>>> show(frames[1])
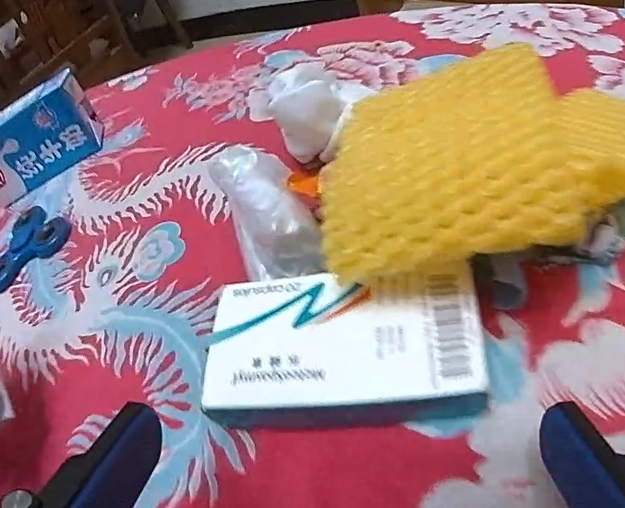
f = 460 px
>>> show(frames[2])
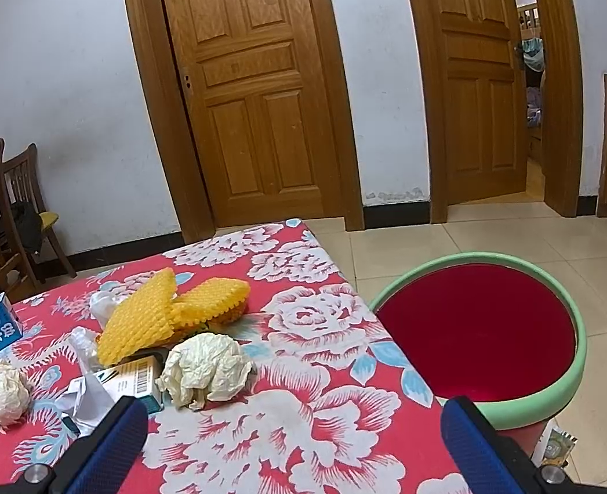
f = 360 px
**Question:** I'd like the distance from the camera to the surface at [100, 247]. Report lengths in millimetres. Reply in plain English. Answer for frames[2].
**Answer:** That's 1992 mm.

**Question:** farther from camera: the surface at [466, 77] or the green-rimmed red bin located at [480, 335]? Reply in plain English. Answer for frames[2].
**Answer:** The more distant is the surface at [466, 77].

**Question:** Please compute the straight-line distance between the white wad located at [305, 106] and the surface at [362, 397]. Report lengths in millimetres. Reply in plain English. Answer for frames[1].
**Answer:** Roughly 125 mm.

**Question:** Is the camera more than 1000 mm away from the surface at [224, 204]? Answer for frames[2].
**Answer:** yes

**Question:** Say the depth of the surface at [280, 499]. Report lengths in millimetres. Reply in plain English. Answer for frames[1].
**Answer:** About 131 mm.

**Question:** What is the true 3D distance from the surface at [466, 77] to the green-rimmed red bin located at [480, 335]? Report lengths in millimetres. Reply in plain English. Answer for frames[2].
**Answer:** About 1838 mm.

